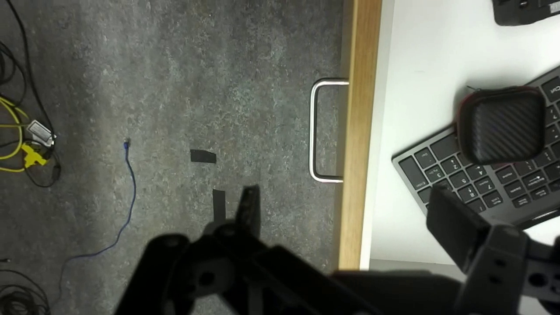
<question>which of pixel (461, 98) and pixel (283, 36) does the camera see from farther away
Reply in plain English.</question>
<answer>Pixel (283, 36) sits farther back.</answer>
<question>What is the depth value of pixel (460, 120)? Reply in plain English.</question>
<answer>Its depth is about 32.4 cm.</answer>
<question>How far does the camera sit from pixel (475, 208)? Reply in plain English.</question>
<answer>It's roughly 36.4 cm from the lens.</answer>
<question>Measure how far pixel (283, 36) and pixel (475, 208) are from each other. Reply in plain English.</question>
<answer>It's about 81.0 cm.</answer>
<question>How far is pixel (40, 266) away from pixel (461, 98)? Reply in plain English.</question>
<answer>Just about 183.9 cm.</answer>
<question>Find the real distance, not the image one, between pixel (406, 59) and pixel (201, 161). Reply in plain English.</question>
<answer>~97.8 cm</answer>
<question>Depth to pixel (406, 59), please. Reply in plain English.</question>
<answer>I'd estimate 32.9 cm.</answer>
